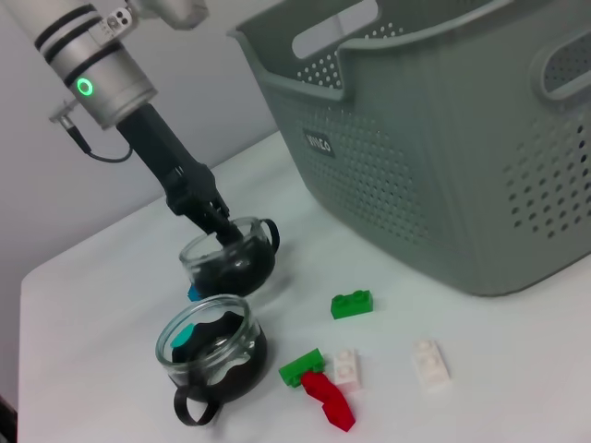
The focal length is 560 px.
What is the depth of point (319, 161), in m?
0.500
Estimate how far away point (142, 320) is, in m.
0.558
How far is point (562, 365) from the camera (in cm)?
32.7
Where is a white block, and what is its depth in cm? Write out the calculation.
Pixel: (347, 378)
Endpoints: (344, 350), (348, 392)
Size in pixels = √((348 − 344)² + (392 − 350)²) = 42 px
Real size ≈ 3.0 cm
Distance from the camera = focal length × real size ÷ size in pixels = 560 × 3.0 ÷ 42 = 40.0 cm
